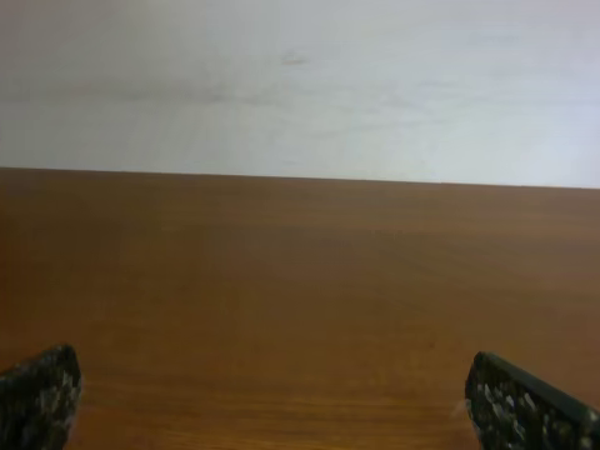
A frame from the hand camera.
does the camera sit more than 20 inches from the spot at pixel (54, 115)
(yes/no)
yes

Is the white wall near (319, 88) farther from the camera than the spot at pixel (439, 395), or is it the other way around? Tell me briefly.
The white wall near (319, 88), by depth.

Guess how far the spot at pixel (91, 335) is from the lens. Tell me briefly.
Roughly 13.2 inches.

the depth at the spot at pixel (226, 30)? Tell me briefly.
Around 20.9 inches.

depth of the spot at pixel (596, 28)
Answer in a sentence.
It's about 19.7 inches away.

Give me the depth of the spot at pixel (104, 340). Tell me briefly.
Depth: 13.0 inches.

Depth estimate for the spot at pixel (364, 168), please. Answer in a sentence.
It's about 24.2 inches away.

